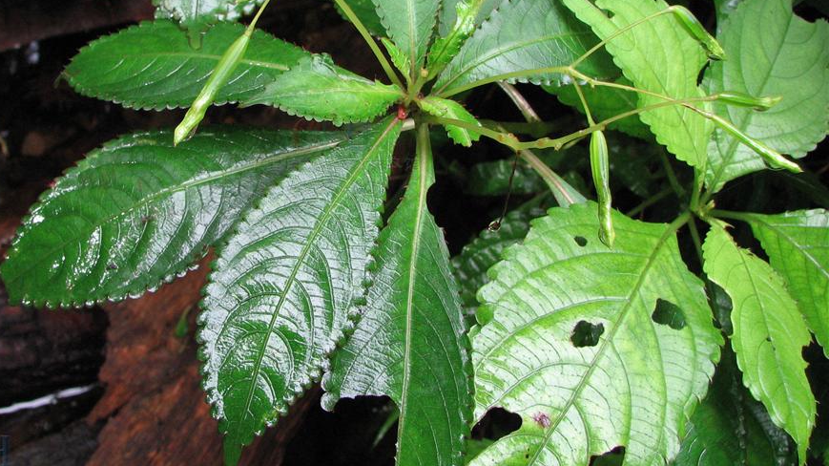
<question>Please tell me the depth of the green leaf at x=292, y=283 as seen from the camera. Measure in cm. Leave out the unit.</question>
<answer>31.2</answer>
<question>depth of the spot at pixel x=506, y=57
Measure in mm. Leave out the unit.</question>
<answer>345</answer>
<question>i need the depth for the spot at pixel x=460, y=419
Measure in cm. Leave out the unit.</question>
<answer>30.6</answer>
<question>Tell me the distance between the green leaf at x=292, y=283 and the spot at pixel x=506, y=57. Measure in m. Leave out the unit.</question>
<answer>0.108</answer>
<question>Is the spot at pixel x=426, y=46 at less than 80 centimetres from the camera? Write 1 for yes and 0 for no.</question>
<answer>1</answer>
